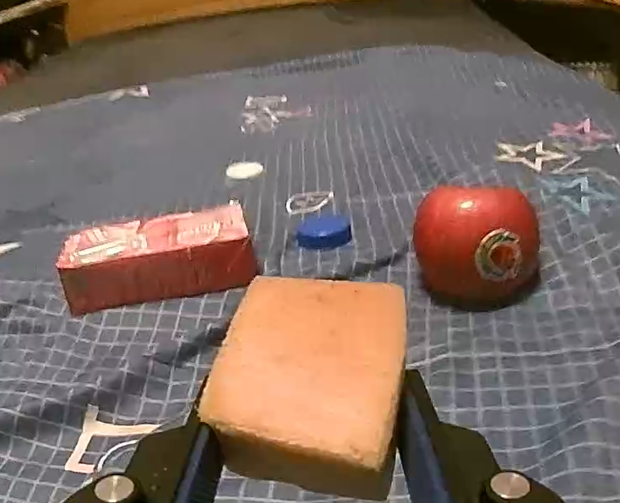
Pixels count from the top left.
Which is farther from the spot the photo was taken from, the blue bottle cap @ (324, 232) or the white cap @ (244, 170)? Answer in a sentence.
Of the blue bottle cap @ (324, 232) and the white cap @ (244, 170), the camera is farther from the white cap.
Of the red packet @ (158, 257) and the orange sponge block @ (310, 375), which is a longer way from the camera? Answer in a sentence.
Of the pair the red packet @ (158, 257) and the orange sponge block @ (310, 375), the one farther out is the red packet.
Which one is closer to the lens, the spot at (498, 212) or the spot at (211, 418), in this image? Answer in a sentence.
Between the spot at (498, 212) and the spot at (211, 418), the one closer to the camera is the spot at (211, 418).
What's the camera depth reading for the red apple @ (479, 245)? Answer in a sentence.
Relative to the camera, the red apple @ (479, 245) sits at a depth of 28.0 centimeters.
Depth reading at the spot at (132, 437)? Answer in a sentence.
The spot at (132, 437) has a depth from the camera of 23.8 centimeters.
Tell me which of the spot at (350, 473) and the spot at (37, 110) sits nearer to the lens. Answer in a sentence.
Between the spot at (350, 473) and the spot at (37, 110), the one more in the foreground is the spot at (350, 473).
